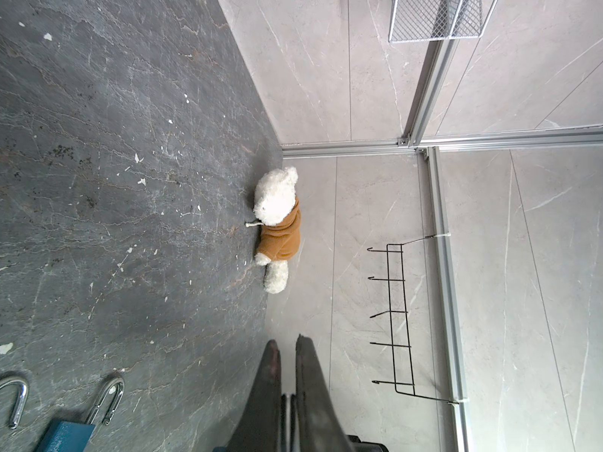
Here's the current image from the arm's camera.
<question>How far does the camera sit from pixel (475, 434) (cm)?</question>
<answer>~59.9 cm</answer>
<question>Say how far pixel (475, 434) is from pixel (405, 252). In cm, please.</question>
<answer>~39.8 cm</answer>
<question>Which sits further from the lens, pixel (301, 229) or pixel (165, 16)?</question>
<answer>Pixel (301, 229)</answer>
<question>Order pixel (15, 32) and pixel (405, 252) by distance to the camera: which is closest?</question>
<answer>Pixel (15, 32)</answer>
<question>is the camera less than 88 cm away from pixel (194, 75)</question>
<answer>Yes</answer>
